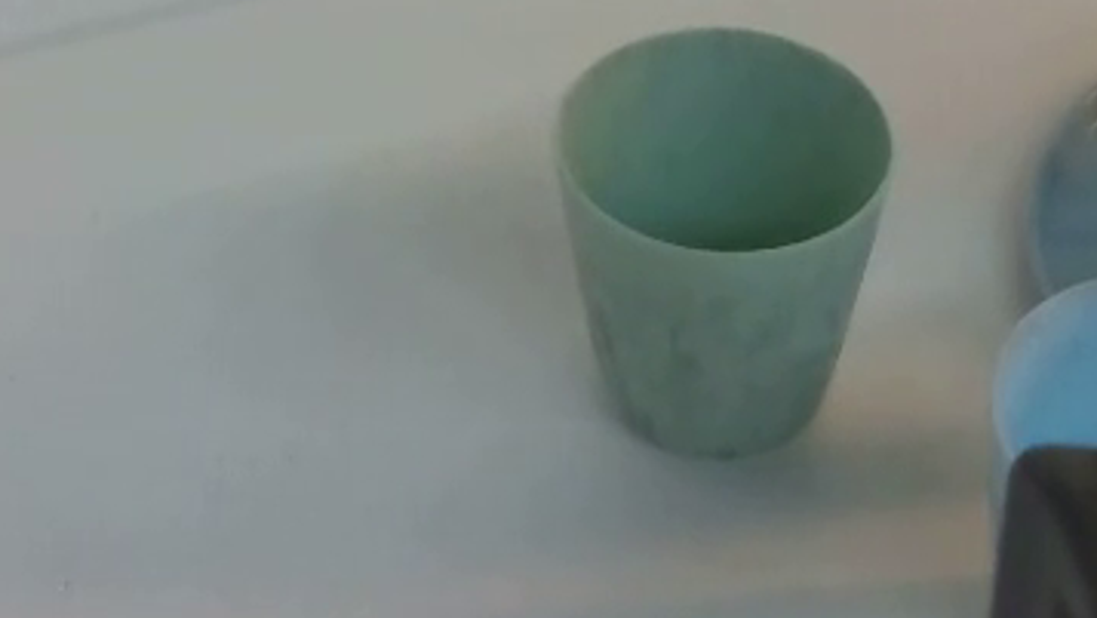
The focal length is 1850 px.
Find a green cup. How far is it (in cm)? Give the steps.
Position in the image: (723, 155)
Edge pixels: (723, 29), (723, 456)
Apparent size = 456 - 29 = 427 px
Physical size ≈ 11.0 cm
Depth = focal length × physical size / apparent size = 1850 × 11.0 / 427 = 47.7 cm
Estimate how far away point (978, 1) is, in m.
0.626
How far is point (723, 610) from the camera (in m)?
0.450
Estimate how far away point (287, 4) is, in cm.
65.1
